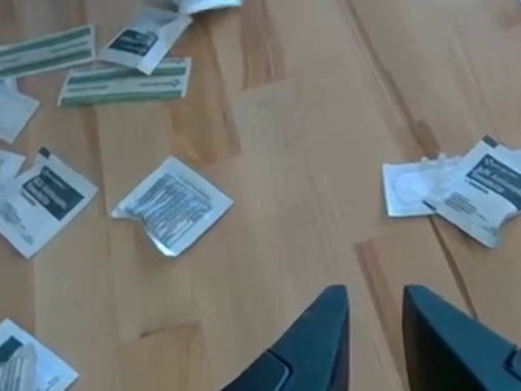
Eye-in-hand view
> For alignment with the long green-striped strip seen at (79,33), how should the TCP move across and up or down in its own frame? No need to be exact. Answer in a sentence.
You'd move 20 cm left and 6 cm up.
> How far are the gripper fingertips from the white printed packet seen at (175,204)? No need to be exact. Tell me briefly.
Looks like 21 cm.
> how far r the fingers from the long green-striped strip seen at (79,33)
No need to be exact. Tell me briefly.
About 36 cm straight-line.
